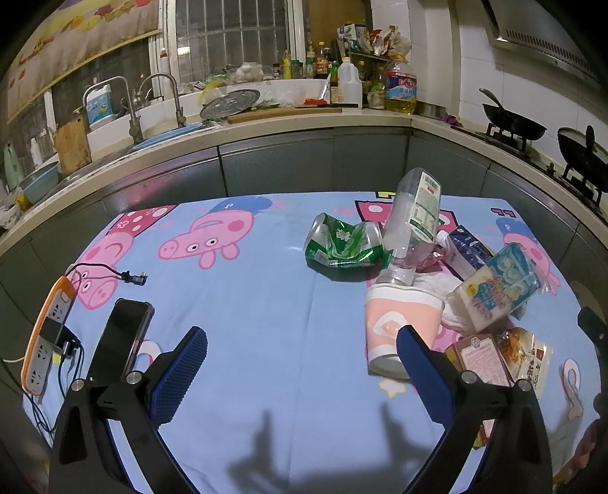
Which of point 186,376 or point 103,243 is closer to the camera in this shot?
point 186,376

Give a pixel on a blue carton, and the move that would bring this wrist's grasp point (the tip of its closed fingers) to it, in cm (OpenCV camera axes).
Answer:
[469, 251], offset (22.2, -4.7, 11.5)

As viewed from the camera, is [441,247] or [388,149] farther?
[388,149]

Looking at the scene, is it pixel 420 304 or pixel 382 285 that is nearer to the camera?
pixel 420 304

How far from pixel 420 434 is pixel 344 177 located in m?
0.82

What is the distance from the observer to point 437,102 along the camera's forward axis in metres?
0.94

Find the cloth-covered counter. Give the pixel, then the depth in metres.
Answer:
(266,304), 0.271 metres

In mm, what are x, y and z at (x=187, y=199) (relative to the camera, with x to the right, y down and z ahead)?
(-333, -182, 617)

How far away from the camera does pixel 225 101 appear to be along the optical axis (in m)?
0.82

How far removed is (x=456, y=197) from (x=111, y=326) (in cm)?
70.1

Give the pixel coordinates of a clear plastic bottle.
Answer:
[414, 224]

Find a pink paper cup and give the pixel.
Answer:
(399, 323)

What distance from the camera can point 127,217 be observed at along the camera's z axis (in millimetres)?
496

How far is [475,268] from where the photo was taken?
0.23m

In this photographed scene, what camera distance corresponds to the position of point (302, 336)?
0.24m

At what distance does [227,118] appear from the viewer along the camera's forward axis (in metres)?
0.72

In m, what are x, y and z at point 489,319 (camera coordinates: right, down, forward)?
(0.199, 0.061, 0.179)

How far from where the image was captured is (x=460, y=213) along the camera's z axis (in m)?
0.40

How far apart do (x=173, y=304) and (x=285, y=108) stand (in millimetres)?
781

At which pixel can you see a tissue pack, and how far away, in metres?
(498,291), 0.178 metres

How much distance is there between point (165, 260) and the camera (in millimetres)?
343

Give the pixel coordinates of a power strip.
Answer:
(40, 360)

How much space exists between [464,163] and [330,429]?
0.89 m
